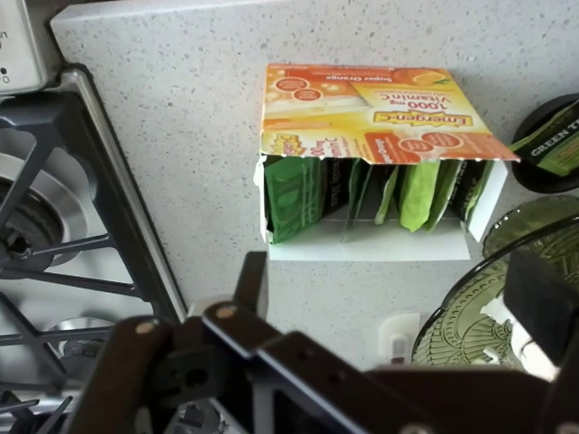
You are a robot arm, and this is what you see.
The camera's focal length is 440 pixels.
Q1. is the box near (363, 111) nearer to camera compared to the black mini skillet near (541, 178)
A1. yes

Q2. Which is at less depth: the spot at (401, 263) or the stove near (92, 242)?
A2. the stove near (92, 242)

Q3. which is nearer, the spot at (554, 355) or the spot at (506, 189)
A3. the spot at (554, 355)

